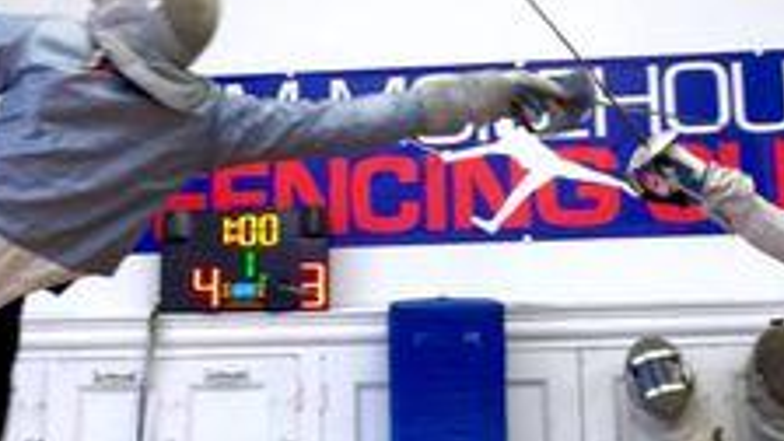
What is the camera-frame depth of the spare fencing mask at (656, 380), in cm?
500.4
